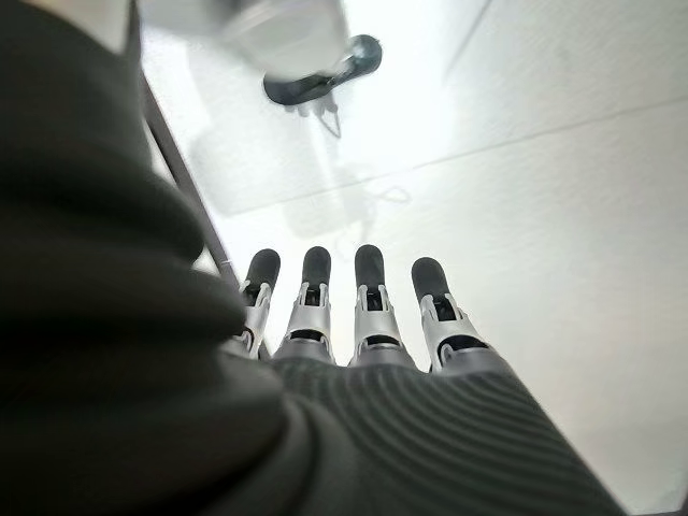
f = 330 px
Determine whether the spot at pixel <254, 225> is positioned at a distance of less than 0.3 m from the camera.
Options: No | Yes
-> No
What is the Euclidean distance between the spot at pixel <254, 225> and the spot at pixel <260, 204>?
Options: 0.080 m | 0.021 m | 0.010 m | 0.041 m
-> 0.041 m
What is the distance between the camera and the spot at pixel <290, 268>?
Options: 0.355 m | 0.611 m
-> 0.611 m
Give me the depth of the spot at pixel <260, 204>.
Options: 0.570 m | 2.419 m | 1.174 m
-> 0.570 m
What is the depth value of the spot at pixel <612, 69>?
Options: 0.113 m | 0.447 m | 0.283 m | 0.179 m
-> 0.447 m
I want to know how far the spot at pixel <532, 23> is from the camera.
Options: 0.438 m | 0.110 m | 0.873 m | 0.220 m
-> 0.438 m
